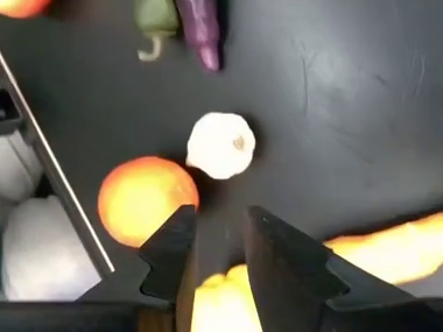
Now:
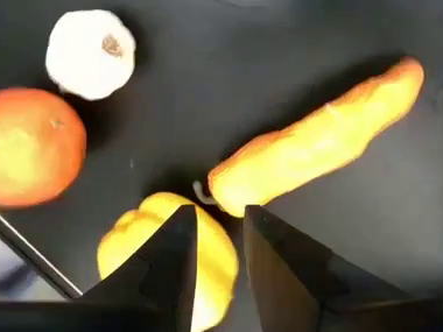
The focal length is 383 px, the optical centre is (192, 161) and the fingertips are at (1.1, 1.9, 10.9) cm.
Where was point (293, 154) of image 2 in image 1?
[370, 258]
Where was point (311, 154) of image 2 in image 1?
[387, 262]
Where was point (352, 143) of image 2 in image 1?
[425, 262]
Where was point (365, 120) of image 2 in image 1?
[440, 244]
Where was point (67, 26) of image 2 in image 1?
[208, 121]
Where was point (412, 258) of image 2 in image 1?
out of view
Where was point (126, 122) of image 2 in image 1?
[232, 201]
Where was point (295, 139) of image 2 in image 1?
[373, 246]
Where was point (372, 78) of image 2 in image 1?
out of view
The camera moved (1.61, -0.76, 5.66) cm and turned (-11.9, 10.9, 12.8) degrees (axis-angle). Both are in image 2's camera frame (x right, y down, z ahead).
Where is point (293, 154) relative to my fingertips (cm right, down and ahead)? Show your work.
Match in image 1: (370, 258)
Lens distortion: small, but the shift is too small to rely on once the turn is undone
Depth ≈ 18.8 cm
Right of the camera = (x - centre x) × depth / focal length = (293 - 192) × 18.8 / 383 = 5.0 cm
Down from the camera = (y - centre y) × depth / focal length = (154 - 161) × 18.8 / 383 = -0.3 cm
From the fingertips = (right, down, depth) - fingertips = (5.0, -0.3, 18.8) - (1.1, 1.9, 10.9) = (3.9, -2.2, 7.9) cm
Between the fingers? no
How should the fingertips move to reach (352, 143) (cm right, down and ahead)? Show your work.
Match in image 1: (425, 262)
Lens distortion: small, but the shift is too small to rely on once the turn is undone
Depth ≈ 17.9 cm
Right of the camera = (x - centre x) × depth / focal length = (352 - 192) × 17.9 / 383 = 7.5 cm
Down from the camera = (y - centre y) × depth / focal length = (143 - 161) × 17.9 / 383 = -0.8 cm
From the fingertips = (right, down, depth) - fingertips = (7.5, -0.8, 17.9) - (1.1, 1.9, 10.9) = (6.4, -2.7, 7.0) cm
Between the fingers? no
